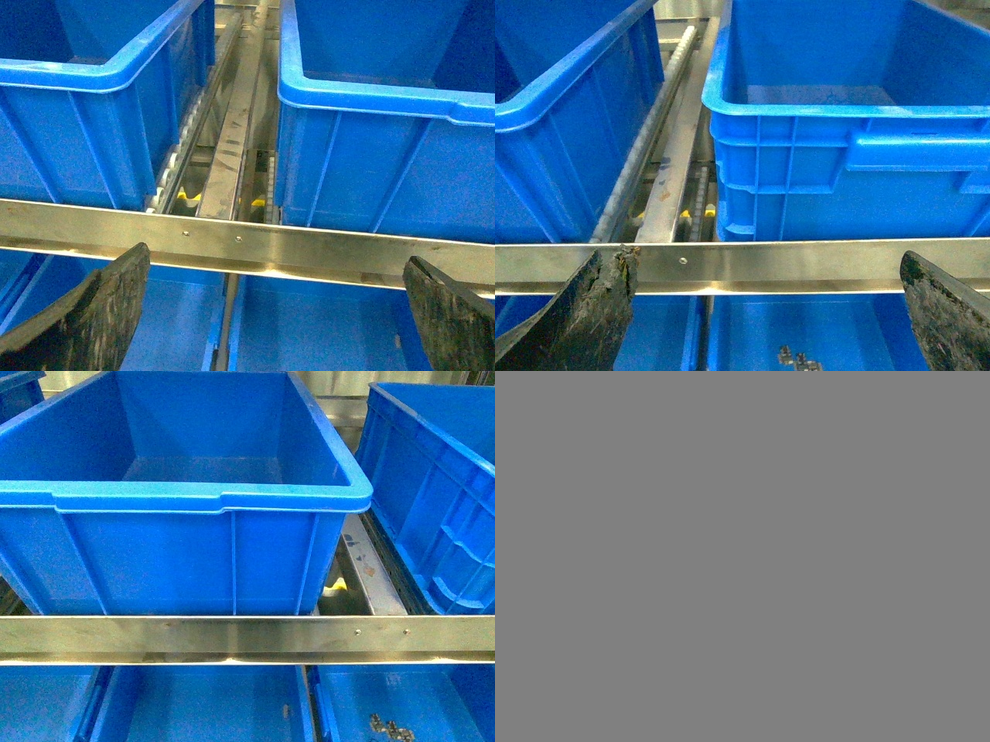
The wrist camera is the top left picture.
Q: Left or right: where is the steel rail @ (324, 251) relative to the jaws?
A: right
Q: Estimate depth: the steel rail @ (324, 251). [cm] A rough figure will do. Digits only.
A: 31
